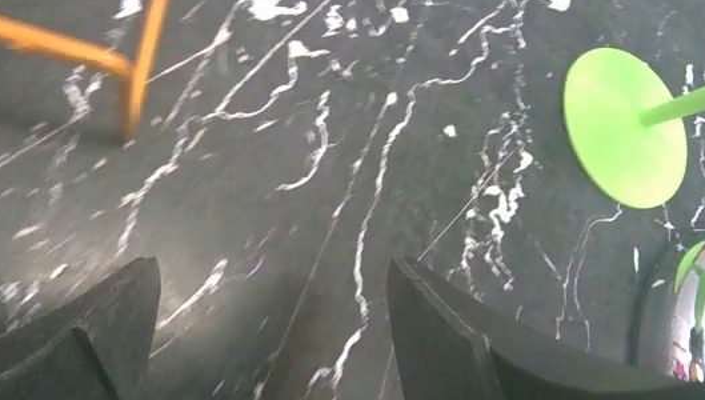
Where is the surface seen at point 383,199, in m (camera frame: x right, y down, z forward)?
(0.010, 0.000, 0.205)

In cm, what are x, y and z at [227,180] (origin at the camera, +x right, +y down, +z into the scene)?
(-4.0, -0.6, 17.8)

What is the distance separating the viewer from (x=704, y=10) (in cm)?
32.8

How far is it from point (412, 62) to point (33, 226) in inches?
5.74

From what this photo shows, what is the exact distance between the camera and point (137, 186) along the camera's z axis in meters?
0.164

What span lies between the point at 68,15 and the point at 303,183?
89mm

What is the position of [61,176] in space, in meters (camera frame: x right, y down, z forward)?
(-0.082, -0.007, 0.154)

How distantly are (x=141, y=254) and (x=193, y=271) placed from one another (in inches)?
0.63

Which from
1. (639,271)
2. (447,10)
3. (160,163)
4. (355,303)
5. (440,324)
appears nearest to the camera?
(440,324)

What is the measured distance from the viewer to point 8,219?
0.477 ft

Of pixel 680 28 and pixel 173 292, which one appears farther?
pixel 680 28

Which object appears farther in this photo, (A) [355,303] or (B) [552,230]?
(B) [552,230]

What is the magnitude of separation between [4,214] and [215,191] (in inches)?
2.35

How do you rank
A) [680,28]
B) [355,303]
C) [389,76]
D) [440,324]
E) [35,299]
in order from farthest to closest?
[680,28] > [389,76] > [355,303] > [35,299] > [440,324]

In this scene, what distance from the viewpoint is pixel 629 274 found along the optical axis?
10.09 inches

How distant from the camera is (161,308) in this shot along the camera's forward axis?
0.161 meters

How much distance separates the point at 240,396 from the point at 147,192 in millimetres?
66

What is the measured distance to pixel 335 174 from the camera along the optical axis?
7.78 inches

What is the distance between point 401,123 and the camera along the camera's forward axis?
0.707 feet

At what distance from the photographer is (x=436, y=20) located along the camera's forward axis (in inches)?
9.25

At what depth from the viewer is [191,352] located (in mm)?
162

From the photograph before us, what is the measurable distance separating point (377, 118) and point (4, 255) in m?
0.130

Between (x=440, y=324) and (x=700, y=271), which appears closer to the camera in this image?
(x=440, y=324)
